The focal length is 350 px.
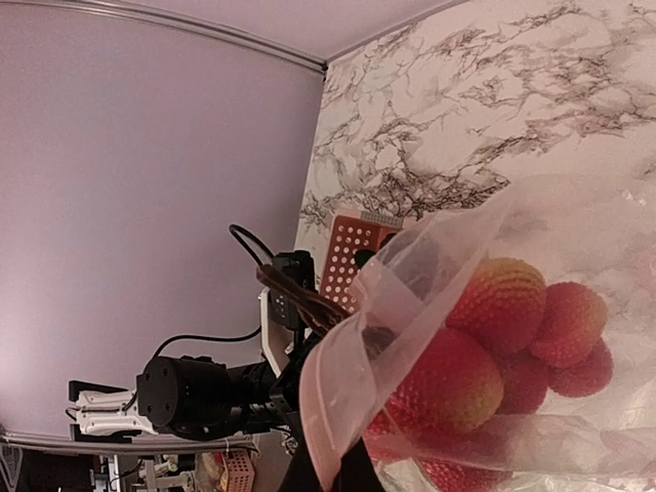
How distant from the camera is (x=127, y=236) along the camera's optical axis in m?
0.670

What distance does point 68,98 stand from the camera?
0.565 meters

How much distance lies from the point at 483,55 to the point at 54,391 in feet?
3.373

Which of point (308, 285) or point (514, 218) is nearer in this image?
point (308, 285)

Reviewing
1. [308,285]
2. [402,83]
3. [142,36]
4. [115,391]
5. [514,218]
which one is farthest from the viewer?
[142,36]

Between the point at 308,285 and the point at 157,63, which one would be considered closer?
the point at 308,285

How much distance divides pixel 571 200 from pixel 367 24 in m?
0.508

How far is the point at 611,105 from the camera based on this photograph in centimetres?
23.9

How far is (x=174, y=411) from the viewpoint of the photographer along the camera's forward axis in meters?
0.223

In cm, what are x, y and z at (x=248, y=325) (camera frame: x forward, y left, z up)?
(82.8, 17.1, -19.8)

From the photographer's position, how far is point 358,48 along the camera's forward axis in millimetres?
646

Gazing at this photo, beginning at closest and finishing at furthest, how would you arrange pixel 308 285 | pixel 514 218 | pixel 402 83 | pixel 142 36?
pixel 308 285
pixel 514 218
pixel 402 83
pixel 142 36

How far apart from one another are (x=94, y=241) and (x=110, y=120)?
0.255 m

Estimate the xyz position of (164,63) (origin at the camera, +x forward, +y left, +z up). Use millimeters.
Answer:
(656, 339, 394)

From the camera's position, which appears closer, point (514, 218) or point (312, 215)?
point (514, 218)

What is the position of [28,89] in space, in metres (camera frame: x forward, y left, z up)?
(0.515, 0.609, 0.321)

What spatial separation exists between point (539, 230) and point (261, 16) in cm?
65.0

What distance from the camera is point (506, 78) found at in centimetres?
34.9

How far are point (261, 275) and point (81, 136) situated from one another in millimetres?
622

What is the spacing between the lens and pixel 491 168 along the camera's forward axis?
368 millimetres

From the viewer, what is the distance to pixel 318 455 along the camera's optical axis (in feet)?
0.222

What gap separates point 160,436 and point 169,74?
893mm

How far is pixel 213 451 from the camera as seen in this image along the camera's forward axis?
82.7 cm
